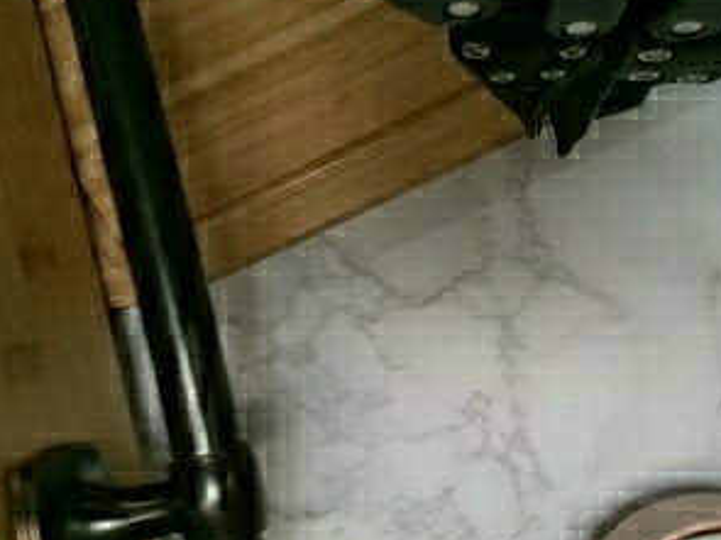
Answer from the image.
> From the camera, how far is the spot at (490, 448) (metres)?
0.309 m.
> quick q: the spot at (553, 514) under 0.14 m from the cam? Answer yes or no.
No.
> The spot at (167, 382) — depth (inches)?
9.2 in.
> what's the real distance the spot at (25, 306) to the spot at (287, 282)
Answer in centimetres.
10.6 cm.
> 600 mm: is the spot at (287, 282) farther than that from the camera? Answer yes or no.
No.
